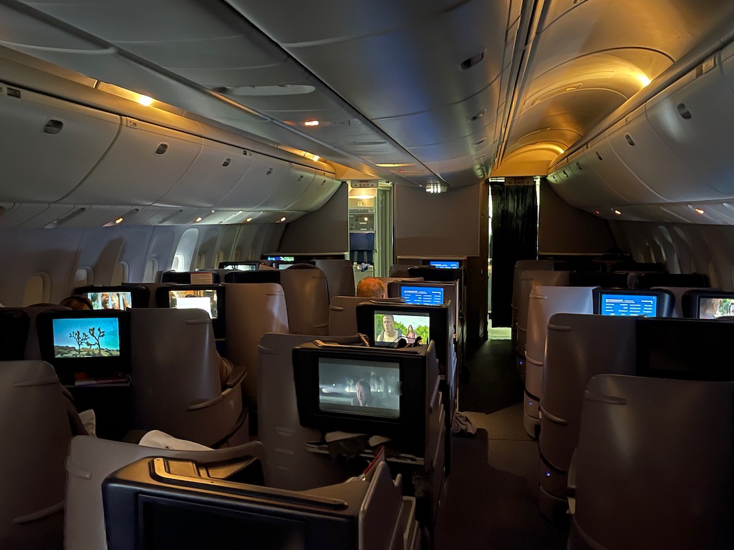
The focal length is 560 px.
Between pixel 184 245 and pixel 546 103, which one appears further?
pixel 184 245

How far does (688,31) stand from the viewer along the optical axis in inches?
179

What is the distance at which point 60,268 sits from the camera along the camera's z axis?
794 centimetres

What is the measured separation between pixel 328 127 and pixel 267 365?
91.6 inches

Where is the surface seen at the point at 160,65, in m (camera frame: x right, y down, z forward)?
(-0.99, -1.00, 2.73)

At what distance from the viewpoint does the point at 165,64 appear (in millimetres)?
2705

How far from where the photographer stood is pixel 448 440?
4621 mm

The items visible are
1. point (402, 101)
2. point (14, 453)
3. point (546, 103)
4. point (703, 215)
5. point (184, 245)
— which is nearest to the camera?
point (14, 453)

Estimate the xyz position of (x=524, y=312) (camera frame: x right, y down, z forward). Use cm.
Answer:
(241, 58, 853)

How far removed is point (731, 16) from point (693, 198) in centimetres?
289

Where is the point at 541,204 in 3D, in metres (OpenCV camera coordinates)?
(4.58, -1.85, 14.81)

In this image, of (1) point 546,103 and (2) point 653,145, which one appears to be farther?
(1) point 546,103

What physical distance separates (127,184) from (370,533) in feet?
19.9

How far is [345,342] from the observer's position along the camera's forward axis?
10.9ft

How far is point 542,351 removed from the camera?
582 centimetres

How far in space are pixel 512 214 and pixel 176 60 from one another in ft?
42.6

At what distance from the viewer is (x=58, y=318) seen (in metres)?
4.60

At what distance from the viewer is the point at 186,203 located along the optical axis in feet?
27.0

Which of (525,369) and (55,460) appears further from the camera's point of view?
(525,369)

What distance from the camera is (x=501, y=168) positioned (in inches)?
632

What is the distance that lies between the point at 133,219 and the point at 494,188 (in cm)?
957

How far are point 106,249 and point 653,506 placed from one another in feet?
28.2

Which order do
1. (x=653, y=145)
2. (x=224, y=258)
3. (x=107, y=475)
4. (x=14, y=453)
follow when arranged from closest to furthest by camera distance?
(x=107, y=475) < (x=14, y=453) < (x=653, y=145) < (x=224, y=258)
